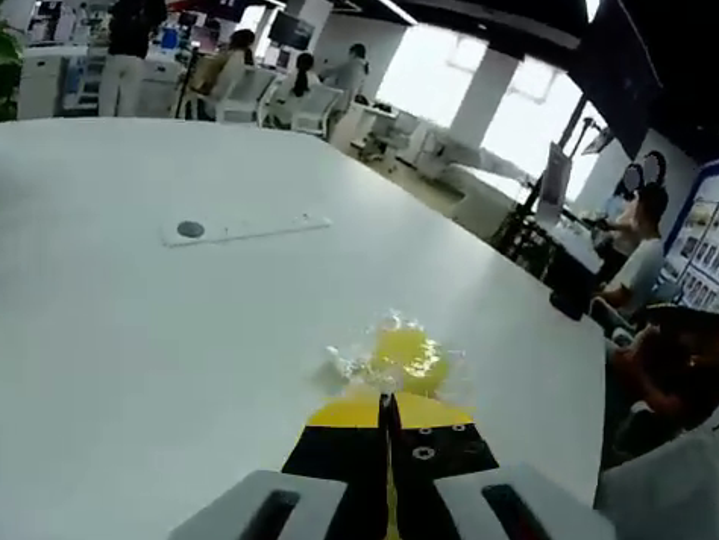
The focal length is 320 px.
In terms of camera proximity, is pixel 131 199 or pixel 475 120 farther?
pixel 475 120

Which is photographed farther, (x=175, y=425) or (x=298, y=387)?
(x=298, y=387)

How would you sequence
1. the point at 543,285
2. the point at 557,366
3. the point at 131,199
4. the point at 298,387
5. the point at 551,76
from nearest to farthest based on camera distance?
1. the point at 298,387
2. the point at 131,199
3. the point at 557,366
4. the point at 543,285
5. the point at 551,76

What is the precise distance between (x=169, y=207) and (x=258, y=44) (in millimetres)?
6712

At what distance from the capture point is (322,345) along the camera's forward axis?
332mm

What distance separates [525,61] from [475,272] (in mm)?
5231

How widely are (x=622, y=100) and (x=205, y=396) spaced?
3.916ft

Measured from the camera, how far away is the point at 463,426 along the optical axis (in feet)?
0.253

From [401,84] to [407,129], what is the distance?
4.392 feet

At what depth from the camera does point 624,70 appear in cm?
56.4

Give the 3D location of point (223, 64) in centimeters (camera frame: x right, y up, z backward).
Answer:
(-109.1, 154.2, -194.7)

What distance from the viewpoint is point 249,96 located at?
218.3cm

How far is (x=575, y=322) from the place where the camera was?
2.037 ft

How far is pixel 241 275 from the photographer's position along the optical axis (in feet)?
1.224

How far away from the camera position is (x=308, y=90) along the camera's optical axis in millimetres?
2629

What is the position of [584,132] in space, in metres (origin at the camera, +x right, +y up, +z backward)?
(1.330, 0.794, -1.431)

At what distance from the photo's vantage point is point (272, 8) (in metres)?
5.065

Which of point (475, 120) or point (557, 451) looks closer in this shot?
point (557, 451)

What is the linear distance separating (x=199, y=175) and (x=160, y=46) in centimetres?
522.7

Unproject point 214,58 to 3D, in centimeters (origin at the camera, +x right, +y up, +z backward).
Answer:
(-120.0, 163.2, -195.5)

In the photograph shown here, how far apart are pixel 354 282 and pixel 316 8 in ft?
23.532

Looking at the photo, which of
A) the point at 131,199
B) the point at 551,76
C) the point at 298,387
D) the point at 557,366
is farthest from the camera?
the point at 551,76

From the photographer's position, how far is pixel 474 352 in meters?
0.409
